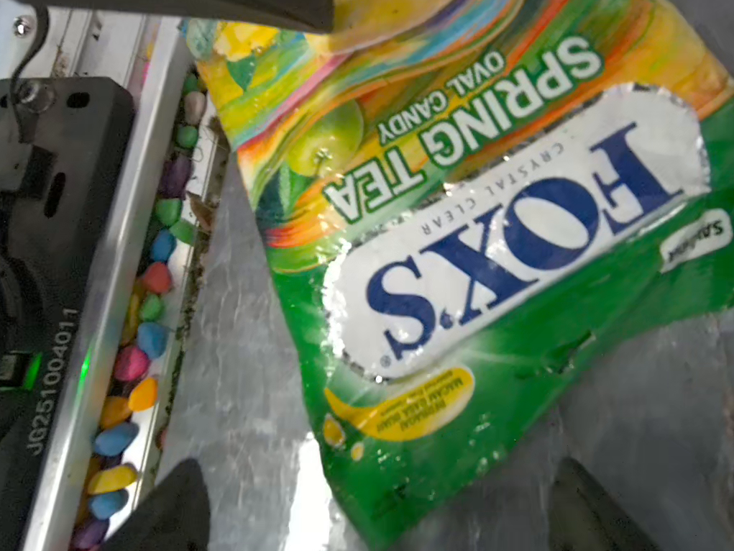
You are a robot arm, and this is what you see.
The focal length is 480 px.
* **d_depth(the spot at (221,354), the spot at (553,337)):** 2 in
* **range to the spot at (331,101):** 5 in
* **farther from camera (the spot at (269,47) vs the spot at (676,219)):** The spot at (269,47)
